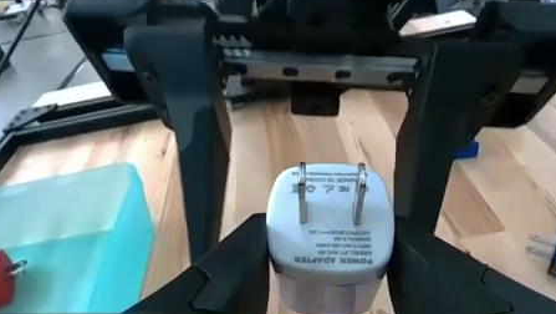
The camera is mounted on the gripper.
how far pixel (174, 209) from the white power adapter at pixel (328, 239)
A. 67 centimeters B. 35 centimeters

B

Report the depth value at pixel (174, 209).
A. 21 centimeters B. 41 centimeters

B

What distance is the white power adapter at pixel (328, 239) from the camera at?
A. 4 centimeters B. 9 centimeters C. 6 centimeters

B

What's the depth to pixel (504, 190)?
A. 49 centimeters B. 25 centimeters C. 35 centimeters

C

